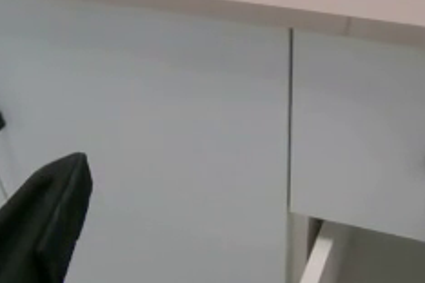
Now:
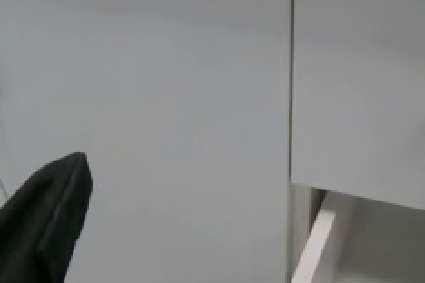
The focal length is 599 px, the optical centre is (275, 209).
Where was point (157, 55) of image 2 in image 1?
[162, 93]
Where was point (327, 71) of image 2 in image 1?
[325, 112]
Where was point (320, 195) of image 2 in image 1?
[317, 223]
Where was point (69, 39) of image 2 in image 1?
[78, 76]
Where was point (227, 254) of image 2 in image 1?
[228, 277]
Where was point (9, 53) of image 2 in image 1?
[20, 88]
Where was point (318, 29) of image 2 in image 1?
[316, 74]
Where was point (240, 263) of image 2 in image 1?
out of view
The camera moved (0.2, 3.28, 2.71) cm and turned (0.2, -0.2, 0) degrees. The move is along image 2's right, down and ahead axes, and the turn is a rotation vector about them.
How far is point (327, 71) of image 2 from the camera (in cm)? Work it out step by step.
Same point in image 1: (325, 112)
Lens distortion: small
Without the rotation = (325, 112) rotated by (-0.2, 0.2, 0) degrees = (327, 114)
Parallax in y = 114 − 71 = 43 px
Pixels from centre = 114 − 209 = -95 px
Depth = (focal length × move down − pixels from centre × move ahead) / parallax = (599 × 3.28 − (-95) × 2.71) / 43 = (1964.72 − (-257.45)) / 43 = 2222.17 / 43 = 51.7 cm
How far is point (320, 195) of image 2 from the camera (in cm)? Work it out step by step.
Same point in image 1: (317, 223)
Lens distortion: small
Without the rotation = (317, 223) rotated by (-0.2, 0.2, 0) degrees = (319, 225)
Parallax in y = 225 − 195 = 30 px
Pixels from centre = 225 − 209 = 16 px
Depth = (focal length × move down − pixels from centre × move ahead) / parallax = (599 × 3.28 − 16 × 2.71) / 30 = (1964.72 − 43.36) / 30 = 1921.36 / 30 = 64.0 cm
